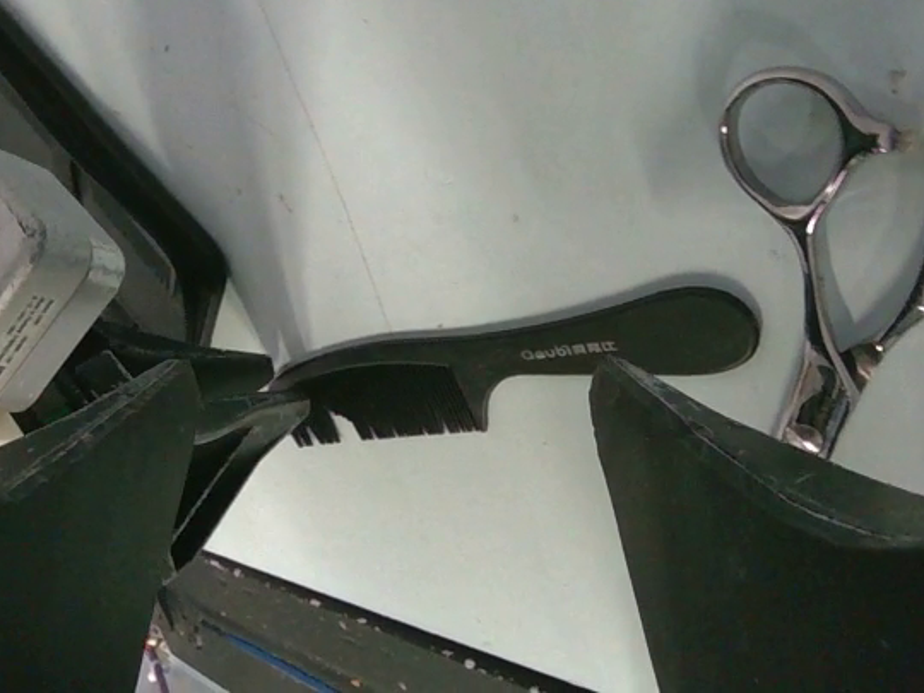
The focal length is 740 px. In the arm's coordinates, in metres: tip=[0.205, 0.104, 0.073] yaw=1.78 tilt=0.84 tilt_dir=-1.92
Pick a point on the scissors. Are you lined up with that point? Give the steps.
Scissors: at (835, 372)
Where the gripper would land if it went straight down: (557, 273)
Offset right in the picture ≈ 0.067 m
Offset up in the picture ≈ 0.002 m
Picture right, in the arm's axes = (cos(yaw), sin(yaw)) = (cos(1.78), sin(1.78)) = (-0.208, 0.978)
Picture up, in the arm's axes = (-sin(yaw), cos(yaw)) = (-0.978, -0.208)
Move = offset right × picture right + offset up × picture up = 0.067 × (-0.208, 0.978) + 0.002 × (-0.978, -0.208) = (-0.016, 0.065) m
Target = tip + move = (0.205, 0.104) + (-0.016, 0.065) = (0.189, 0.169) m
Length of the move = √((-0.016)² + 0.065²) = 0.067 m
Lined up (within 0.02 m)? 0.067 ≥ 0.02, so no
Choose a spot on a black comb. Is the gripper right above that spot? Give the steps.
Black comb: at (408, 384)
Where the gripper would land if it went straight down: (557, 273)
Offset right in the picture ≈ -0.051 m
Offset up in the picture ≈ -0.059 m
Picture right, in the arm's axes = (cos(yaw), sin(yaw)) = (cos(1.78), sin(1.78)) = (-0.208, 0.978)
Picture up, in the arm's axes = (-sin(yaw), cos(yaw)) = (-0.978, -0.208)
Move = offset right × picture right + offset up × picture up = -0.051 × (-0.208, 0.978) + (-0.059) × (-0.978, -0.208) = (0.068, -0.038) m
Target = tip + move = (0.205, 0.104) + (0.068, -0.038) = (0.273, 0.066) m
Length of the move = √(0.068² + (-0.038)²) = 0.078 m
Lined up (within 0.02 m)? 0.078 ≥ 0.02, so no
